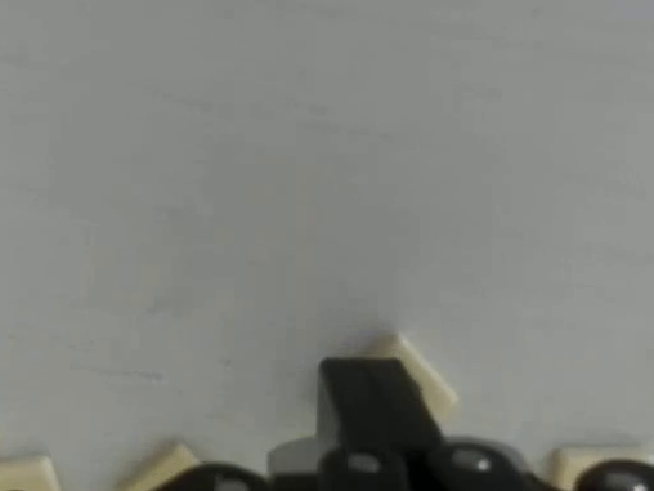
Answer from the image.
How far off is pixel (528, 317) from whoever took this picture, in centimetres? 18.3 cm
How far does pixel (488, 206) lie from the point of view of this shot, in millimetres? 174 mm
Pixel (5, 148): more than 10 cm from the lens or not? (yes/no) yes
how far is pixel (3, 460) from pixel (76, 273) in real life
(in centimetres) 4.3 cm
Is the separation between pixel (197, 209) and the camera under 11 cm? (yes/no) no
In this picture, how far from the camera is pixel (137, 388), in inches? 6.9 in
